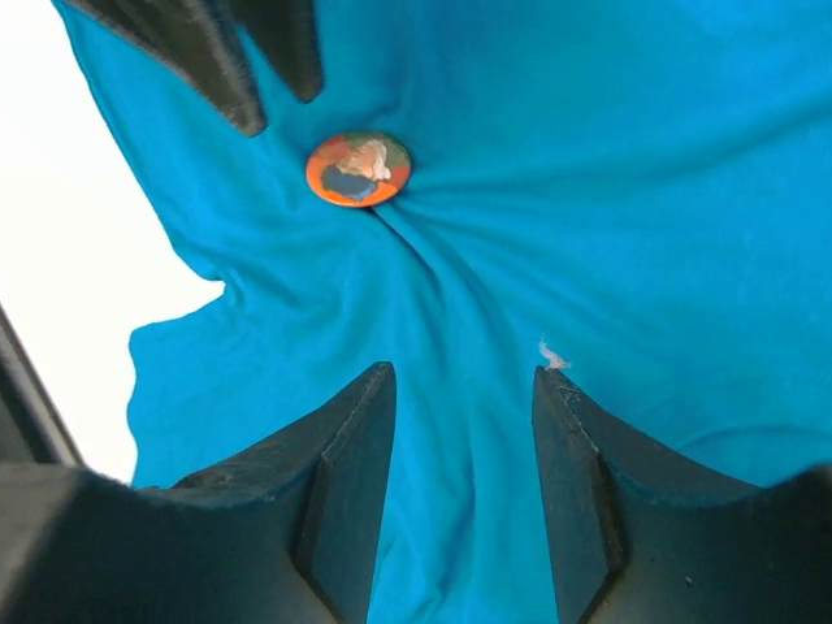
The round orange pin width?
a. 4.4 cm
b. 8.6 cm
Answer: a
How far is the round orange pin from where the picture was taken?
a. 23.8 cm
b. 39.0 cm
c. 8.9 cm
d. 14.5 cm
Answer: a
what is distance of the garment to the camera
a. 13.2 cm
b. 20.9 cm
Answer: b
